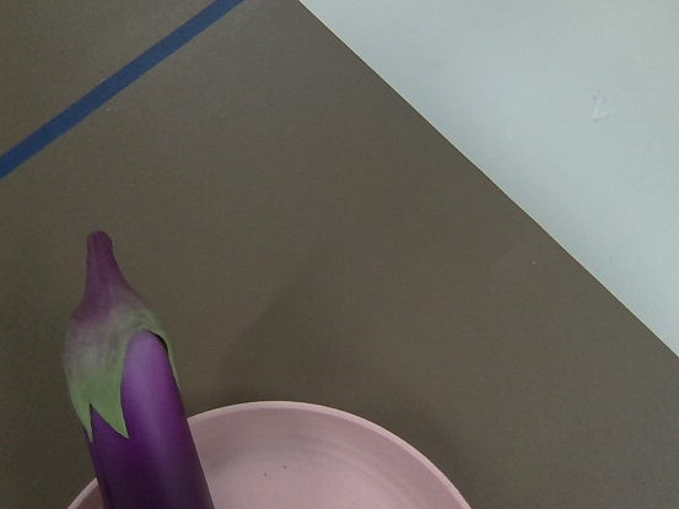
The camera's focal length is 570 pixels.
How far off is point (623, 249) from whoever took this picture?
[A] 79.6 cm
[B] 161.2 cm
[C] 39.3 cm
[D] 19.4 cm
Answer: C
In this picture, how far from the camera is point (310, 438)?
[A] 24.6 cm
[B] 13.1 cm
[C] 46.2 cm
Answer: A
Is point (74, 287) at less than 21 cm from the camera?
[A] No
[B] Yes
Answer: A
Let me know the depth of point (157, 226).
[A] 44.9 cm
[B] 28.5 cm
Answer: B
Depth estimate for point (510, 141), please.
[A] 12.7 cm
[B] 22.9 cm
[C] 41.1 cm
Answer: C
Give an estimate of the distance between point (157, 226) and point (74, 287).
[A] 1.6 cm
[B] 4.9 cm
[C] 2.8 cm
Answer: B
